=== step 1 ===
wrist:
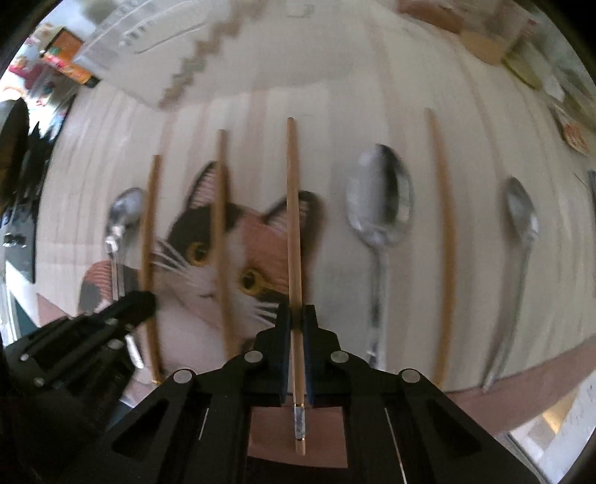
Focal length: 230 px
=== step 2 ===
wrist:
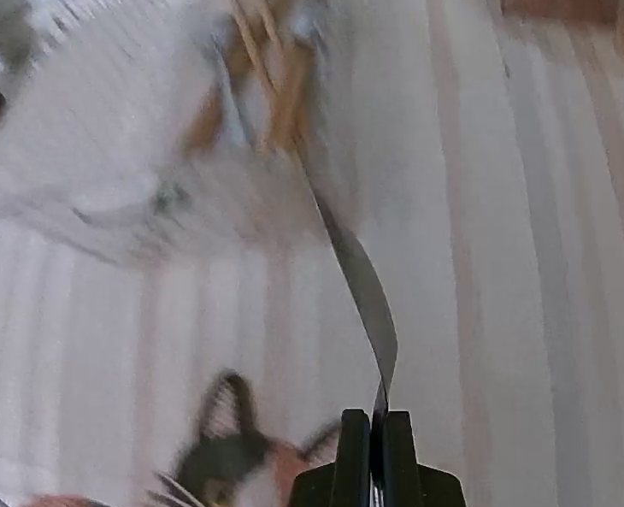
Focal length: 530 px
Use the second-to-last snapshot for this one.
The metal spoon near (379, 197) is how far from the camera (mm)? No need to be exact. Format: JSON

{"result_mm": 108}

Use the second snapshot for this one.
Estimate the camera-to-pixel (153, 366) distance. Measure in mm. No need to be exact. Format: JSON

{"result_mm": 271}

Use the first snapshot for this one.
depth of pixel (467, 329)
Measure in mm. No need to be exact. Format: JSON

{"result_mm": 107}

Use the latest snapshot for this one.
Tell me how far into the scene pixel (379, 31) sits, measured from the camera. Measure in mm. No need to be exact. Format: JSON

{"result_mm": 298}

